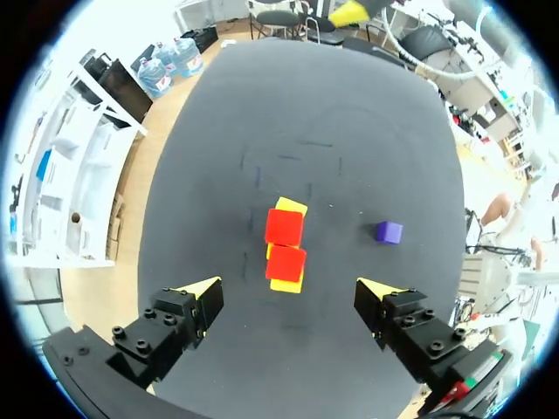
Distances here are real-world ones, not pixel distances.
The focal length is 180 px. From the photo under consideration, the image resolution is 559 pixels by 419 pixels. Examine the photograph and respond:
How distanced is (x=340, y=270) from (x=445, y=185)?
1.000 ft

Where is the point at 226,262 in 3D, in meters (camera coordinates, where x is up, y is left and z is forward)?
(-0.075, 0.094, 0.265)

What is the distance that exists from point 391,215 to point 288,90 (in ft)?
1.03

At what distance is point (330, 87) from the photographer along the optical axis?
12.64 inches

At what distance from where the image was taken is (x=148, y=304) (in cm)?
24.4

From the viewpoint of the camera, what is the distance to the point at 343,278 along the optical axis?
263mm

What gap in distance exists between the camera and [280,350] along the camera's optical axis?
0.790ft

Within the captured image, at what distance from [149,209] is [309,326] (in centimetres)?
34.8

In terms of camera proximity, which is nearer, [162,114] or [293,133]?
[293,133]

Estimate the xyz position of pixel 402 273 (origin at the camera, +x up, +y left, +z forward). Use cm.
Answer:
(-10.5, -19.9, 26.3)

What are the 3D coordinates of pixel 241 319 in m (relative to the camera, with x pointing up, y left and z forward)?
(-0.167, 0.073, 0.250)

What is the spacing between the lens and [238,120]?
30.5 centimetres

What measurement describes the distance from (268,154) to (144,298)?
36.2 centimetres

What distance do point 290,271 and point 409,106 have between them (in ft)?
1.52

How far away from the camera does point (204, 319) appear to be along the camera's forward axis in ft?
0.25

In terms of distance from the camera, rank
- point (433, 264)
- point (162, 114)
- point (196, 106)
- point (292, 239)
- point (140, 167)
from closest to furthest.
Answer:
1. point (292, 239)
2. point (433, 264)
3. point (196, 106)
4. point (140, 167)
5. point (162, 114)

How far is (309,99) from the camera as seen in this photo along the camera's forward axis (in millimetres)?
314

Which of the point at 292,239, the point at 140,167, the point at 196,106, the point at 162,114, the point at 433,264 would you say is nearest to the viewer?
the point at 292,239

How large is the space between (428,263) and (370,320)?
292 mm

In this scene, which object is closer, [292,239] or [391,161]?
[292,239]

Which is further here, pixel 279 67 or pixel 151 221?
pixel 279 67

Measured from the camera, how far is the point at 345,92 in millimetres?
319

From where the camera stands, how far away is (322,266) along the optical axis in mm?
266
